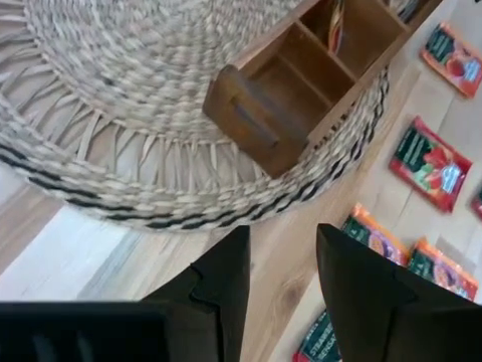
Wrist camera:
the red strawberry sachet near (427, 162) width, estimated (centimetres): 7.2
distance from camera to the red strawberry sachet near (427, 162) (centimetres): 30.2
